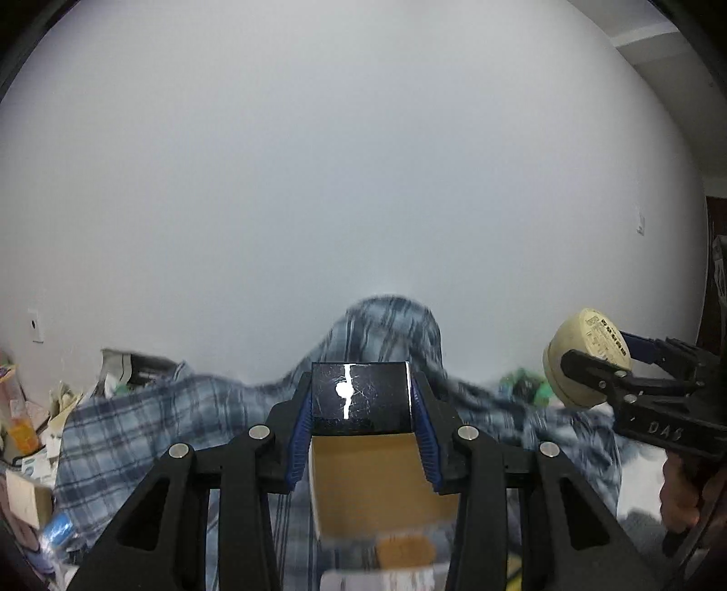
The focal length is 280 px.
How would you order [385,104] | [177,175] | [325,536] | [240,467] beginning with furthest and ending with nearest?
[385,104]
[177,175]
[325,536]
[240,467]

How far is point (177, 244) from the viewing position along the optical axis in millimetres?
432

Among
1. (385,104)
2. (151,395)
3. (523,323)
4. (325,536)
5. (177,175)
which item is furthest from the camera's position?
(523,323)

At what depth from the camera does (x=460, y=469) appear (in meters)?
0.06

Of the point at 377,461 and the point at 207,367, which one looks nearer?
the point at 377,461

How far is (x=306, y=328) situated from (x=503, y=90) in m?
0.73

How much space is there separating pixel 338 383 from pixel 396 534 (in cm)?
25.1

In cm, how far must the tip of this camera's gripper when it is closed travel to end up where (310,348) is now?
40.9

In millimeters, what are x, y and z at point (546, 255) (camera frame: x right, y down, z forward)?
(465, -131, 593)

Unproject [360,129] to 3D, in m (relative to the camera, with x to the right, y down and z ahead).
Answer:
(-0.006, -0.335, 0.453)

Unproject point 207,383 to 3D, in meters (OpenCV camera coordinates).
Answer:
(-0.249, 0.122, 0.386)

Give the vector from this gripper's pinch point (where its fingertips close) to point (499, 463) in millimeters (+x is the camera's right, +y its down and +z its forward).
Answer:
(35, 6, -73)

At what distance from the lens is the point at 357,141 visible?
18.01 inches

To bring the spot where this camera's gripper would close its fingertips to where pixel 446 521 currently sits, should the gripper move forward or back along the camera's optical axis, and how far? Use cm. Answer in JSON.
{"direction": "forward", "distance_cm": 10.9}

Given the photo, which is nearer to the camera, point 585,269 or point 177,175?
point 177,175

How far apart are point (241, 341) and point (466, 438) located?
50.1 cm

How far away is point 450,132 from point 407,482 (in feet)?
2.11

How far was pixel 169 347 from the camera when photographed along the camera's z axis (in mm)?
462

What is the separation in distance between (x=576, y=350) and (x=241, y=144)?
0.56m

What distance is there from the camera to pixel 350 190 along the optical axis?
478mm

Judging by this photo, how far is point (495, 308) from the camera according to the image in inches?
23.31

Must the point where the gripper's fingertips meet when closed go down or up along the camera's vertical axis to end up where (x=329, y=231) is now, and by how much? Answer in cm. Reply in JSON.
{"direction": "up", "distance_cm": 17.1}

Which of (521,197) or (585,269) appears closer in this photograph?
(521,197)

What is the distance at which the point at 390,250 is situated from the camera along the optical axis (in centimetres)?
51.7

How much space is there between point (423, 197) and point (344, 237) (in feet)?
0.57

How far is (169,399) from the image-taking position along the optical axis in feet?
1.09

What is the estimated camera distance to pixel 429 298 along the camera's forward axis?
0.55 metres
